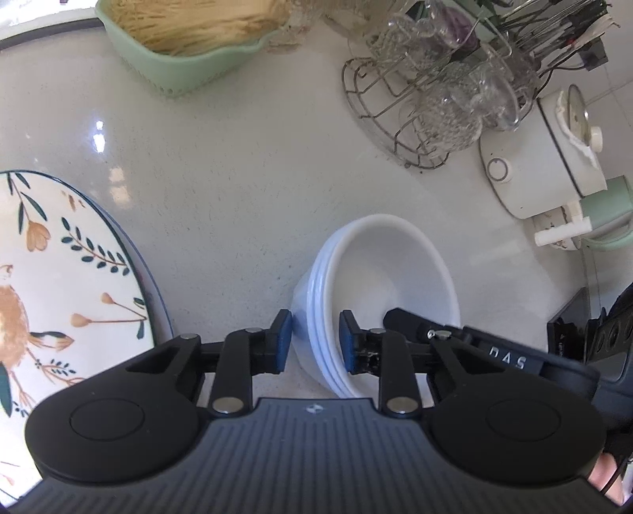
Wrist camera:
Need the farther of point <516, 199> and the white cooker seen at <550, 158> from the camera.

point <516, 199>

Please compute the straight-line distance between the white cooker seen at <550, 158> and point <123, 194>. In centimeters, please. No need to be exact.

about 47 centimeters

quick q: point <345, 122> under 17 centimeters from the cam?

no

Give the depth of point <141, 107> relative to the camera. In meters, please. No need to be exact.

about 0.18 meters

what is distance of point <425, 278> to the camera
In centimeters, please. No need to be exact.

about 20 centimeters

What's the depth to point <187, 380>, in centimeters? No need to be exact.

about 7 centimeters

